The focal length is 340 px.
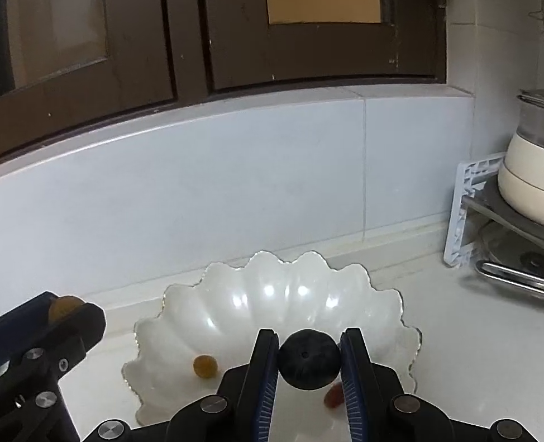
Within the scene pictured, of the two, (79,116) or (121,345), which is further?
(121,345)

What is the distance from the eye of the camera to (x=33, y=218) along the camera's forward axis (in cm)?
35.0

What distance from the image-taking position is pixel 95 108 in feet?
1.244

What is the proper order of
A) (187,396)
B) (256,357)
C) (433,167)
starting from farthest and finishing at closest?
(433,167)
(187,396)
(256,357)

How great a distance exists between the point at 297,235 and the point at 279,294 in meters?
0.082

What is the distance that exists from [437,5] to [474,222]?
13.29 inches

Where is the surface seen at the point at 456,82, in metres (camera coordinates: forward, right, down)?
(0.448, 0.278, -0.220)

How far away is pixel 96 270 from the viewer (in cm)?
40.0

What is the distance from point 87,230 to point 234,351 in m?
0.228

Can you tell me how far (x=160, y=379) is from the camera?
31.3cm

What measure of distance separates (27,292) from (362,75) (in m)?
0.556

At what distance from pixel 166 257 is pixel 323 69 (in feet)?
1.040

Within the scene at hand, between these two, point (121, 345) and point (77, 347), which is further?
point (121, 345)

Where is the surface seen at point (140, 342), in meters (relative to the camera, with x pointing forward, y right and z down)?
(0.325, -0.140, 0.123)

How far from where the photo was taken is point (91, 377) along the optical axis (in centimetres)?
35.9

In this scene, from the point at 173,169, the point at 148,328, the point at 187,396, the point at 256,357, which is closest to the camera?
the point at 256,357

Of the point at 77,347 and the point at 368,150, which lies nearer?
the point at 77,347

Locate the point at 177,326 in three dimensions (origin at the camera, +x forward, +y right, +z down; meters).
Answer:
(0.373, -0.110, 0.118)

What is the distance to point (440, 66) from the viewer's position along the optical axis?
0.454 m

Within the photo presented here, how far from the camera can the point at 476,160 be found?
0.382m

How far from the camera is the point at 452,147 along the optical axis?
446mm

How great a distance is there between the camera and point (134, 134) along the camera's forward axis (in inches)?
13.64

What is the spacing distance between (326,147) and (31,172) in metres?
0.355
